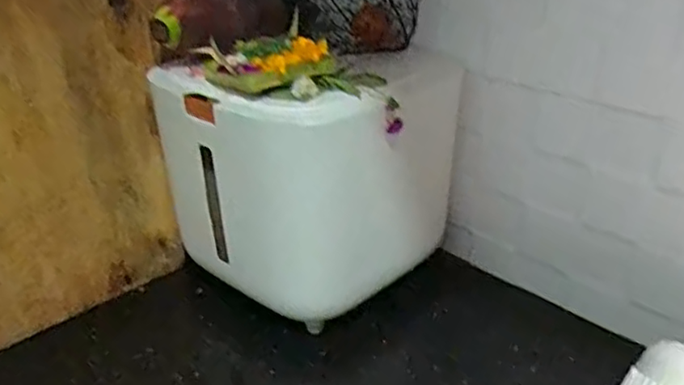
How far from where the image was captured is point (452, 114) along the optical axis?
673 millimetres

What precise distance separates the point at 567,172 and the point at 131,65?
0.457 meters

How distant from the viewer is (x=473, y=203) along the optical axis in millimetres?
720

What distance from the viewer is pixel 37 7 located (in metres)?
0.631

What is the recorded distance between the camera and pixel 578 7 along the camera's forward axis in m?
0.591

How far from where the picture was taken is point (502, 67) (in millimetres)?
657

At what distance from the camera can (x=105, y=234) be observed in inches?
28.46

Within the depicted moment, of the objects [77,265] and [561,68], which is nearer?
[561,68]

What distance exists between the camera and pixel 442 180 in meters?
0.710

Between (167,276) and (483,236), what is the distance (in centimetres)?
37.0

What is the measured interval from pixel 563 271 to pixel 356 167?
24.6 cm

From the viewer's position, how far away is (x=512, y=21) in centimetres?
63.8

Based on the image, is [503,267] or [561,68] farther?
[503,267]

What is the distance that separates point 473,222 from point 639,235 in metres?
0.182

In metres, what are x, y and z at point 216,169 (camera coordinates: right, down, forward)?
(-0.121, -0.022, 0.619)

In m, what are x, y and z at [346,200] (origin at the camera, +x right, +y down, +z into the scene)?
(0.004, 0.007, 0.613)

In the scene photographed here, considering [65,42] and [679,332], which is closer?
[679,332]

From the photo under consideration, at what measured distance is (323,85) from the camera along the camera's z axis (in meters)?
0.582

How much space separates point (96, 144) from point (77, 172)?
0.120 ft

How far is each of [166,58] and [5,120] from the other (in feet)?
0.571

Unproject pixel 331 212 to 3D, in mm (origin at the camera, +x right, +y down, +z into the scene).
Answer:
(-10, 19, 621)
